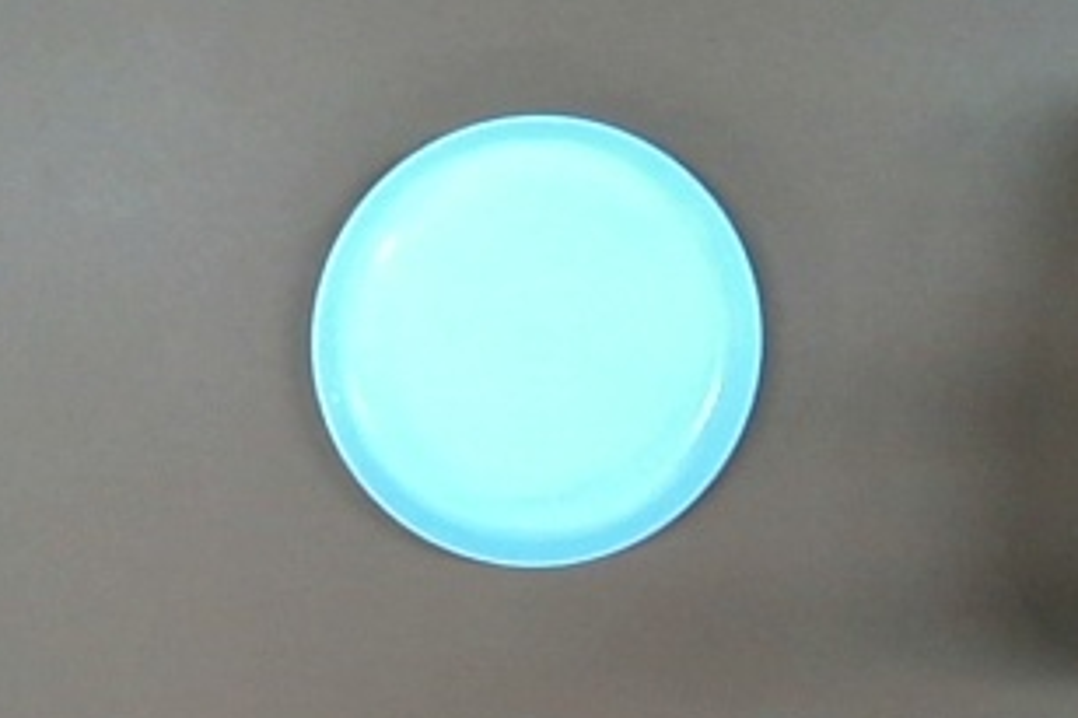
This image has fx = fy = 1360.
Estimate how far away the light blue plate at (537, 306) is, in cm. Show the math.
Actual size ≈ 18.5 cm
Edges: (378, 500), (694, 183)
Apparent size = √((694 - 378)² + (500 - 183)²) = 448 px
Depth = focal length · actual size / apparent size = 1360 · 18.5 / 448 = 56.2 cm
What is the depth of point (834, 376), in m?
0.58
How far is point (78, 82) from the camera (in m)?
0.57
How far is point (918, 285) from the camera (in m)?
0.57
